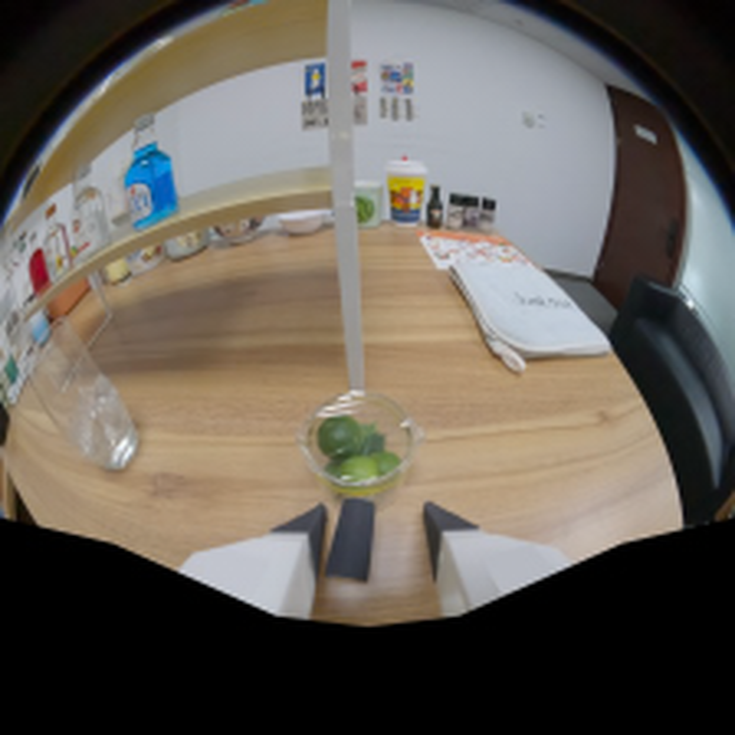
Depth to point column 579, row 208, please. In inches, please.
approx. 62.3 in
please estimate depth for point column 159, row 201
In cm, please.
approx. 12.7 cm
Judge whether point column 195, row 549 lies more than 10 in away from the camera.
no
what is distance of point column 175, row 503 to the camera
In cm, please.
approx. 16.1 cm
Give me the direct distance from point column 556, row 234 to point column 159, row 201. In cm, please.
approx. 259.2 cm
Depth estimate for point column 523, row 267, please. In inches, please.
approx. 15.2 in
